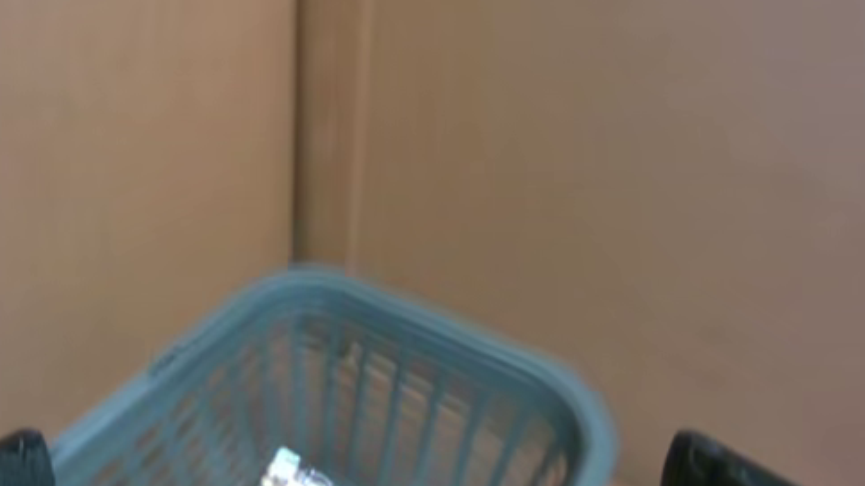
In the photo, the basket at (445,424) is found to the right of the gripper.
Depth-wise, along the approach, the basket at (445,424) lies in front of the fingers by 0.306 meters.
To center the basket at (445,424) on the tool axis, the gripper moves 0.082 meters right and 0.269 meters down.
